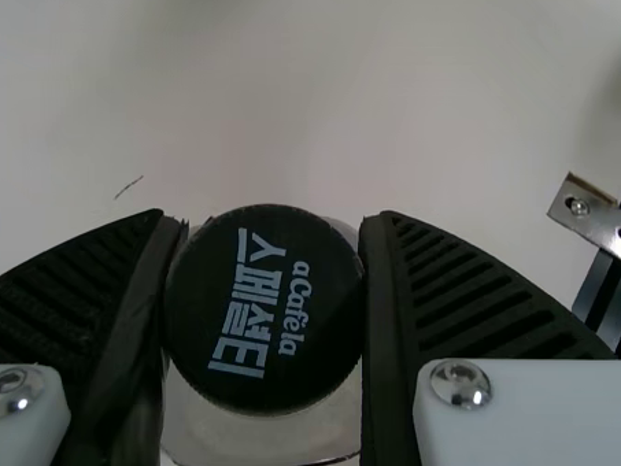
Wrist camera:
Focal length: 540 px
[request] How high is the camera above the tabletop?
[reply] 13.1 inches.
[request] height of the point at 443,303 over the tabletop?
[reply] 9.5 inches.
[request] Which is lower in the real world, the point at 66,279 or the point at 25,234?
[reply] The point at 25,234.
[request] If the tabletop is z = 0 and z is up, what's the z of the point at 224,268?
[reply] 9.1 inches.
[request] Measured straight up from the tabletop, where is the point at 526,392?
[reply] 10.4 inches.
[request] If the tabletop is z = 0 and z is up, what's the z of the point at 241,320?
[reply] 9.1 inches.
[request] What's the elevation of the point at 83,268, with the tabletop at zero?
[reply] 9.2 inches.
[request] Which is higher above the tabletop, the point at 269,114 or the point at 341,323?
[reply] The point at 341,323.
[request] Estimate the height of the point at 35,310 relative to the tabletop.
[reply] 9.5 inches.
